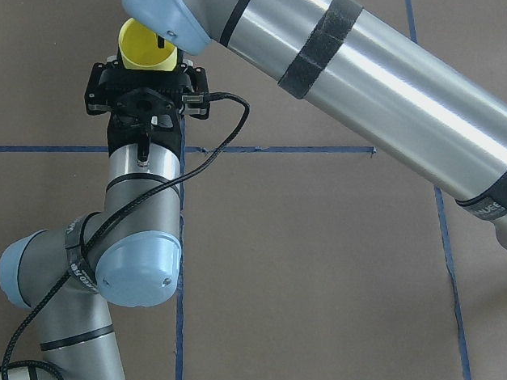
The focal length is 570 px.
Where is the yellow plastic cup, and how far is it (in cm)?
(139, 49), 63.5 cm
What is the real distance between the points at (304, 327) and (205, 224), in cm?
20.8
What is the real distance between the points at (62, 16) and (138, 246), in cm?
63.7
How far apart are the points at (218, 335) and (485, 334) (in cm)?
37.6
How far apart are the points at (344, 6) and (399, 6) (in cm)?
69.6
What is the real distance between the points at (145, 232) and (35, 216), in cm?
39.9
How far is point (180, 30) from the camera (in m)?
0.408
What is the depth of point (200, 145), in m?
0.898
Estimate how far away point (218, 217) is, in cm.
85.8
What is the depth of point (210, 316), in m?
0.803
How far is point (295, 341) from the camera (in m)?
0.792
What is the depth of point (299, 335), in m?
0.795
